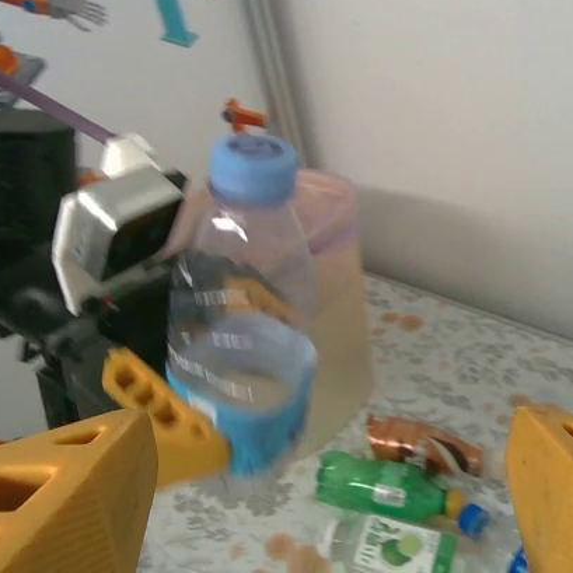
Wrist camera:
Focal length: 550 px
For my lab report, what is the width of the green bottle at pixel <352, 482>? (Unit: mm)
That'd be about 53 mm.
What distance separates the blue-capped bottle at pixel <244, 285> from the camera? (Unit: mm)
Somewhere near 210 mm.
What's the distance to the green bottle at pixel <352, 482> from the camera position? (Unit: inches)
Approximately 23.5 in.
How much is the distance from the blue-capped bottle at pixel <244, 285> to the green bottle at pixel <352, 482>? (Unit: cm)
My estimate is 46.4 cm.
